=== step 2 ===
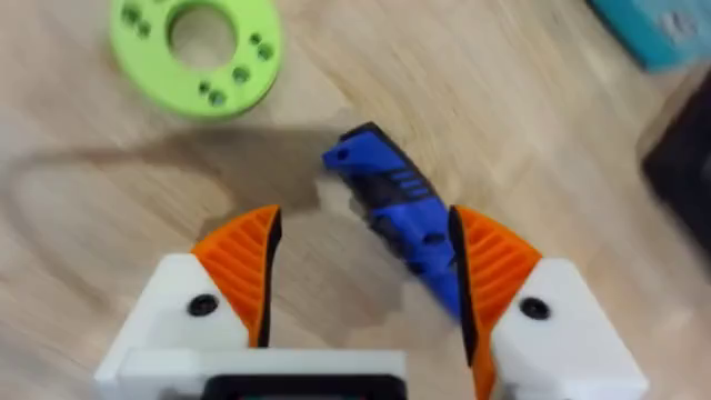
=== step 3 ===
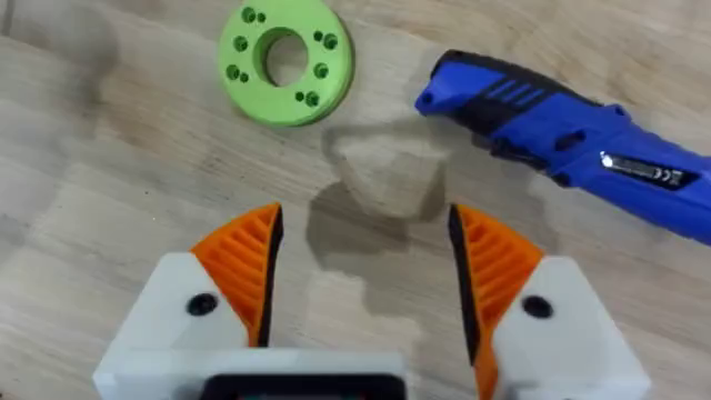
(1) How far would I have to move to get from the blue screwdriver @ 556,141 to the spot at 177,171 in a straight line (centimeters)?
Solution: About 25.9cm.
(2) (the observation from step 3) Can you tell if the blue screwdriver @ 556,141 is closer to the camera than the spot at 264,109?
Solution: yep
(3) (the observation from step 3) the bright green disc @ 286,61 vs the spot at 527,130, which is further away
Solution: The bright green disc @ 286,61 lies farther out.
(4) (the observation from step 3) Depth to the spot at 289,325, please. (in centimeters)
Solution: 31.0cm or so.
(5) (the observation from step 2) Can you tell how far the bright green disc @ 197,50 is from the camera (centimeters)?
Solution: About 23.7cm.
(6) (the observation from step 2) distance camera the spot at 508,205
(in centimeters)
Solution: 33.8cm.
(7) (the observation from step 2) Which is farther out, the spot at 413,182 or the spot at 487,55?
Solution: I think the spot at 487,55.
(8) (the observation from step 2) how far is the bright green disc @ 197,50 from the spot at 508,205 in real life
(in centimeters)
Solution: roughly 25.7cm
